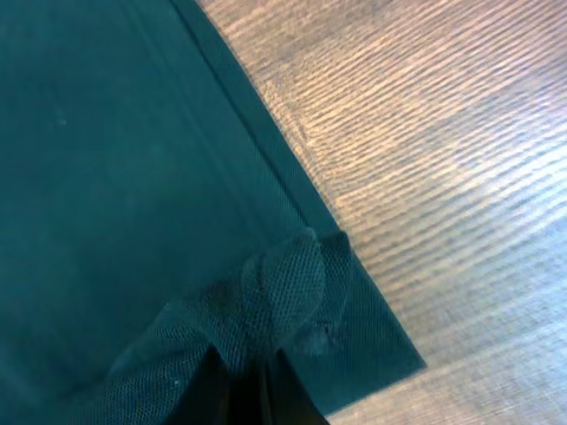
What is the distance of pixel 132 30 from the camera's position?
0.552 feet

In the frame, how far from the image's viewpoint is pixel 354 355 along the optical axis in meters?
0.147

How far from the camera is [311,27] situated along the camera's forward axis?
0.157 m

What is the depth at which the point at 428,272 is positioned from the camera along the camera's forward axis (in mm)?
146

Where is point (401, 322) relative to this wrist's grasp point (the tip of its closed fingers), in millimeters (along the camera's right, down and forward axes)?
(51, 7, 52)

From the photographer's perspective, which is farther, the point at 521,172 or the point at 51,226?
the point at 51,226

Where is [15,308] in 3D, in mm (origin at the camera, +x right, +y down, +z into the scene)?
(-126, 45, 169)

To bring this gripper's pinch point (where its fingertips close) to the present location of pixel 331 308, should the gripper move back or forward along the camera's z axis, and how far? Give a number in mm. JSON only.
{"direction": "forward", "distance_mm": 51}

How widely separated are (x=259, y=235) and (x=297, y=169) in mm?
30

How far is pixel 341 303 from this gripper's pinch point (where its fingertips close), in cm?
5.8

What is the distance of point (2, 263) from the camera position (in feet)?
0.562

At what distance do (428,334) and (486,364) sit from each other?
2.1 cm

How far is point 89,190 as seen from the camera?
6.57 inches

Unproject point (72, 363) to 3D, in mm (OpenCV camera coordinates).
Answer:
(-95, 68, 164)

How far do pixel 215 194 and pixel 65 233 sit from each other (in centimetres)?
7.4

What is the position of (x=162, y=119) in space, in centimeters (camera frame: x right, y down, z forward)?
(-5.3, -4.1, 16.4)

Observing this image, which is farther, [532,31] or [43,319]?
[43,319]

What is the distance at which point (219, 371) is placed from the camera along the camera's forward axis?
0.070 m

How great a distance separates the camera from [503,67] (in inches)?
5.73

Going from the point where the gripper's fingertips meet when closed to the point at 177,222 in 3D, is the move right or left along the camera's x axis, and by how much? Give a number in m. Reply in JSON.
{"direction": "left", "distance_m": 0.037}

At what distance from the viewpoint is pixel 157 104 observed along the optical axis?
16.4 cm

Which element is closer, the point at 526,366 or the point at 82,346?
the point at 526,366

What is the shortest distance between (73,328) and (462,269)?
0.535ft

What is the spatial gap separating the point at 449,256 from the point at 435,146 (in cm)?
4.1

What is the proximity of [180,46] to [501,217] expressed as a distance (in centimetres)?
14.6
